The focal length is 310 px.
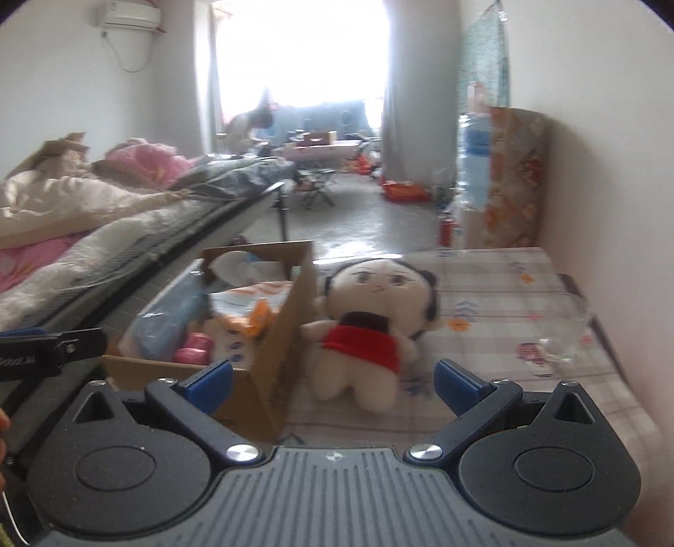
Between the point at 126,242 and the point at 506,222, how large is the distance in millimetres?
1157

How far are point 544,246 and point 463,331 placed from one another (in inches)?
28.81

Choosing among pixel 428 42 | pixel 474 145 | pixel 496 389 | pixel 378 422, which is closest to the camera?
pixel 496 389

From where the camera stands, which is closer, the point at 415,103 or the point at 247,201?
the point at 247,201

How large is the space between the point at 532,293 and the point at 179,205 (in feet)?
3.135

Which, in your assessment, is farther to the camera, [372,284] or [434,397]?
[372,284]

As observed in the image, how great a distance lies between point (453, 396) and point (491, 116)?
3.581 ft

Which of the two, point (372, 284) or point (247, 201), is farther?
point (247, 201)

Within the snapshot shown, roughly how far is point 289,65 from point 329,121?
37.10 inches

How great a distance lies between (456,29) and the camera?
1.834 meters

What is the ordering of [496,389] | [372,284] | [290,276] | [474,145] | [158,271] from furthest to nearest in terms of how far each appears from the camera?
[474,145], [158,271], [290,276], [372,284], [496,389]

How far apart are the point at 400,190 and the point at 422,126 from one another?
635mm

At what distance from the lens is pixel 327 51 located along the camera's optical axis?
10.009 ft

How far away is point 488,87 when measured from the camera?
134.3cm

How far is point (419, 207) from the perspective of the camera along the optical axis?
239.4 cm

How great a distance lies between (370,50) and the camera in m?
2.986

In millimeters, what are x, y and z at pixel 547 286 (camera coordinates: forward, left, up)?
(525, -422, 3)

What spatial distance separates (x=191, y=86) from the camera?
2574 millimetres

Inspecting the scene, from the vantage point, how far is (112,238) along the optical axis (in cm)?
63.5

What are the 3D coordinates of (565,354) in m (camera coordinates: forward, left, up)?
(0.359, -0.331, -0.097)

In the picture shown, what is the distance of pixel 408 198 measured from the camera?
2534mm

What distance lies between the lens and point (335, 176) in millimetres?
3519

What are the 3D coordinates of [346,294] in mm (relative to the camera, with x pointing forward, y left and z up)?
(398, -14, -9)
